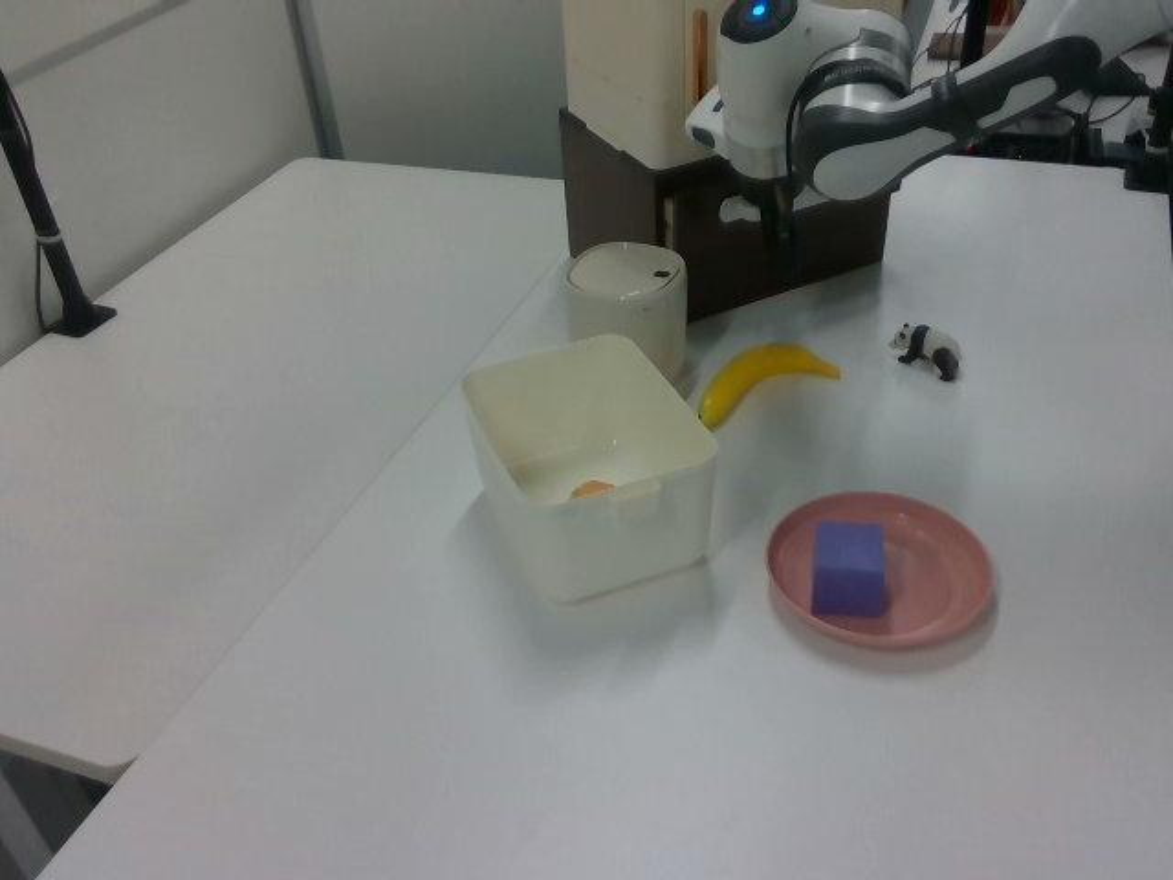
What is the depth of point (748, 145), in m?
1.094
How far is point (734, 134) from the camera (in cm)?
109.5
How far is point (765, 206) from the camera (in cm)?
117.9
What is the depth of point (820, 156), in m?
0.975
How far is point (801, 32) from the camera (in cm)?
98.7
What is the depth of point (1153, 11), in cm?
86.0
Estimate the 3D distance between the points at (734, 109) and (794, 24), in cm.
10.2
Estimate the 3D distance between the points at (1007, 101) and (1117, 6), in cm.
10.1
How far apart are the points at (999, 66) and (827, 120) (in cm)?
14.4
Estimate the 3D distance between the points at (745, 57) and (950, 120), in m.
0.190
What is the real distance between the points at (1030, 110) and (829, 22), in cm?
19.4
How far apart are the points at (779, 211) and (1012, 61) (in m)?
0.331
